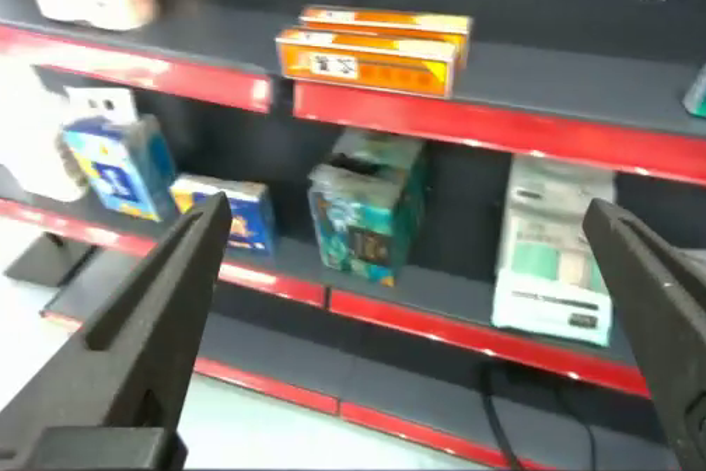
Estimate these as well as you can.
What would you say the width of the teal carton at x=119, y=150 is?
Somewhere near 15.3 centimeters.
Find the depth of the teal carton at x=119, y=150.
It's roughly 75.3 centimeters from the lens.
